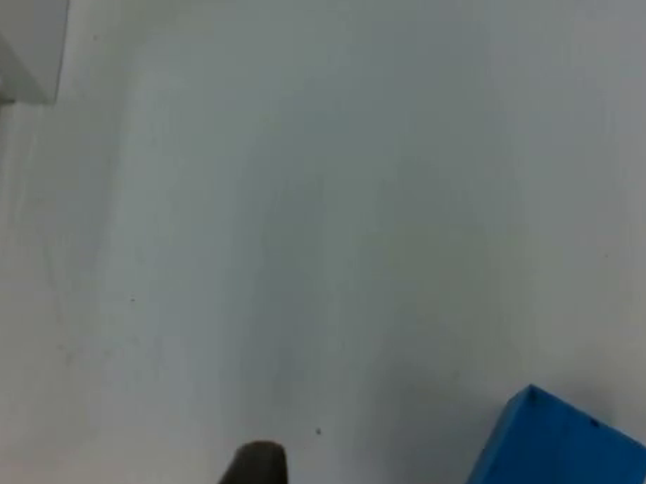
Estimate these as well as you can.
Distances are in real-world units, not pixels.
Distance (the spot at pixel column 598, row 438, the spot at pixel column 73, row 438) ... 0.212 metres
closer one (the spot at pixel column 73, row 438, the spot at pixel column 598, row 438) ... The spot at pixel column 598, row 438
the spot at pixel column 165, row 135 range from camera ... 0.408 metres
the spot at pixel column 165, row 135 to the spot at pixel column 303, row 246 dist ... 0.087 metres
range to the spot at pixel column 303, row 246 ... 0.387 metres
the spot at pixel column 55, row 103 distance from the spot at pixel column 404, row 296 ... 0.191 metres
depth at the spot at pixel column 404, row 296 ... 0.377 metres
